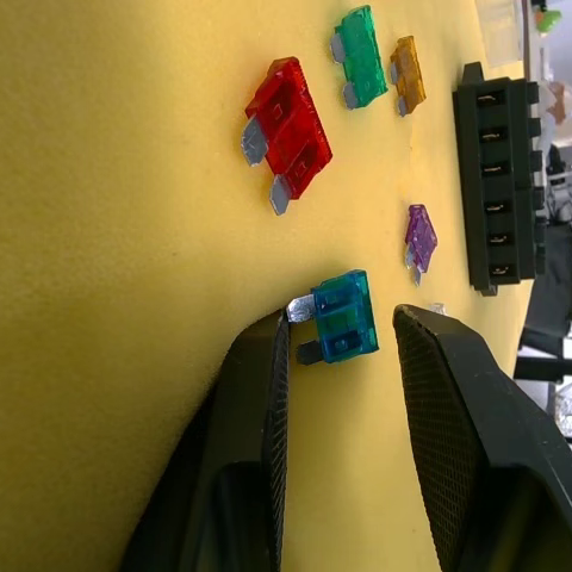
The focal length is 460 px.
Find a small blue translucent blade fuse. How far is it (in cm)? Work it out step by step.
Pixel: (342, 315)
Opposite edges: (324, 282), (342, 360)
Size in the image = sqrt((342 - 324)^2 + (360 - 282)^2) = 80 px
Actual size: about 1.6 cm
Distance = focal length * actual size / size in the image = 460 * 1.6 / 80 = 9.2 cm
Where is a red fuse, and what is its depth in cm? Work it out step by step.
Pixel: (288, 124)
Opposite edges: (262, 81), (302, 192)
Size in the image = sqrt((302 - 262)^2 + (192 - 81)^2) = 118 px
Actual size: about 2.1 cm
Distance = focal length * actual size / size in the image = 460 * 2.1 / 118 = 8.2 cm
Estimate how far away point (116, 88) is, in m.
0.058
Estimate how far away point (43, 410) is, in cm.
5.2
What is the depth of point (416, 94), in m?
0.151
